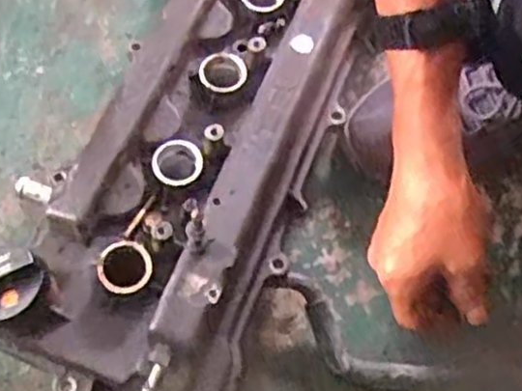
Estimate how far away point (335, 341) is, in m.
0.517
